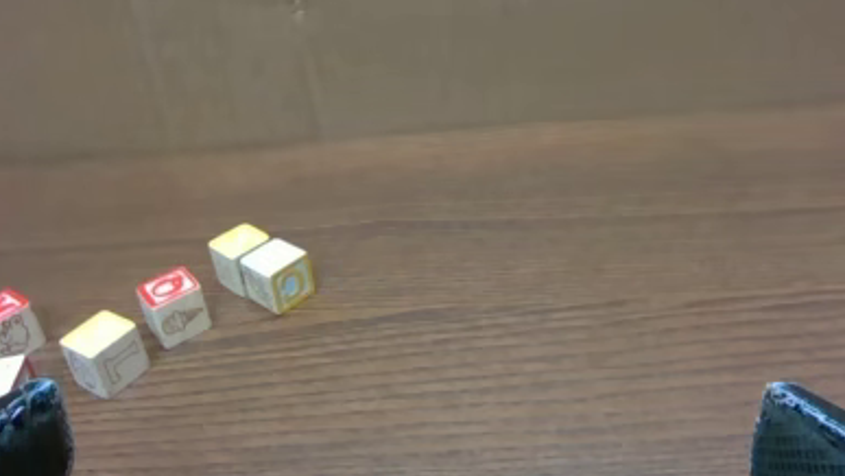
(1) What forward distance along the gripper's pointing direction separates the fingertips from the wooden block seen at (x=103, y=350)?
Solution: 220 mm
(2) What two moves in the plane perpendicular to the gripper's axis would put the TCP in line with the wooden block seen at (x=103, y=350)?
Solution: 159 mm left, 171 mm down
